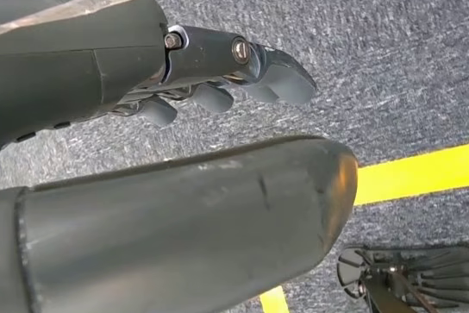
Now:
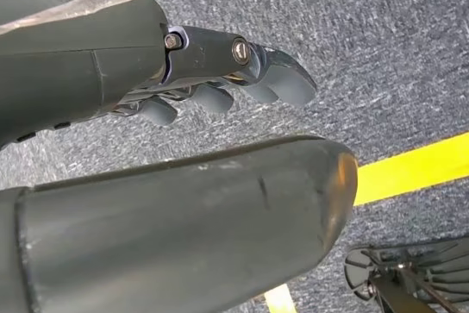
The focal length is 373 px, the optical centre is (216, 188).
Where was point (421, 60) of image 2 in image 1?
[432, 66]
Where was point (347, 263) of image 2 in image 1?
[339, 261]
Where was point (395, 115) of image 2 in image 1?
[401, 119]
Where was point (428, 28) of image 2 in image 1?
[443, 35]
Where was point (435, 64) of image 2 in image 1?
[447, 71]
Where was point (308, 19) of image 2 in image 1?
[322, 14]
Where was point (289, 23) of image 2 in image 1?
[302, 16]
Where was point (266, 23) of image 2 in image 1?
[280, 14]
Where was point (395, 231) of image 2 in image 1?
[390, 234]
